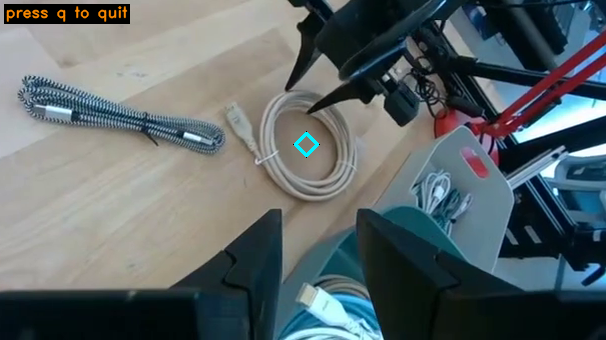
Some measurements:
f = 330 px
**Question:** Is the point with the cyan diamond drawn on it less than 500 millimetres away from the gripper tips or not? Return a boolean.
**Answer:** true

